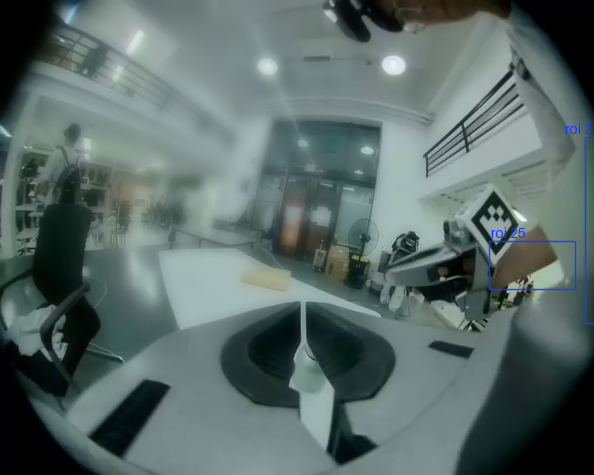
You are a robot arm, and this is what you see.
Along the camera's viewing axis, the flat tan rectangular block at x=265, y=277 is 0.61 metres out.
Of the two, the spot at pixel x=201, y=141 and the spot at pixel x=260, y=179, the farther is the spot at pixel x=260, y=179.
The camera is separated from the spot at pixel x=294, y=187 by 3.84 metres.
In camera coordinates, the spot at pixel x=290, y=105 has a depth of 3.37 metres.
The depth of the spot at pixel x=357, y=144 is 3.43 metres.
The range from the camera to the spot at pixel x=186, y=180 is 4.03 metres.
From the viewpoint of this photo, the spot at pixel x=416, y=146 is 2.70 metres away.
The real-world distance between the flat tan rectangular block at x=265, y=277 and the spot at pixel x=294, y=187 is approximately 3.58 metres.
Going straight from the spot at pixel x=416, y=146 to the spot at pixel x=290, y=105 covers 3.85 metres.
